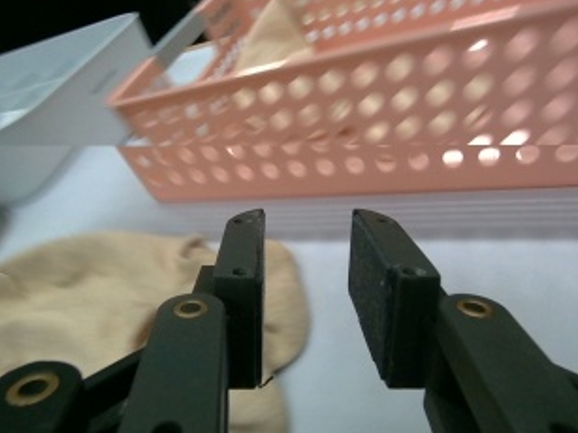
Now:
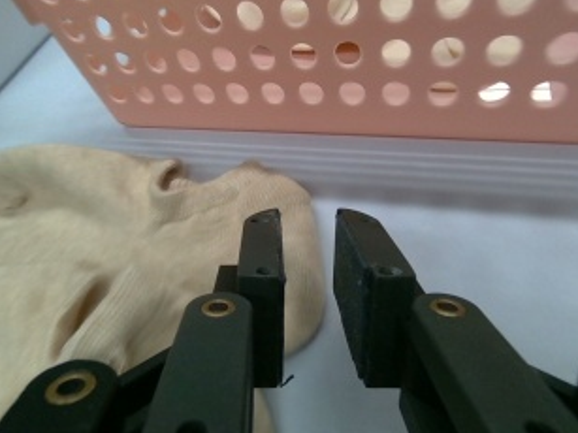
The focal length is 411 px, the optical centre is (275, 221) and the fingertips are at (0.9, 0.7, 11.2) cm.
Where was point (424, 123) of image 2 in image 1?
[426, 180]
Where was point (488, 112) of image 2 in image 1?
[478, 167]
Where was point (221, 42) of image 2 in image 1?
[246, 137]
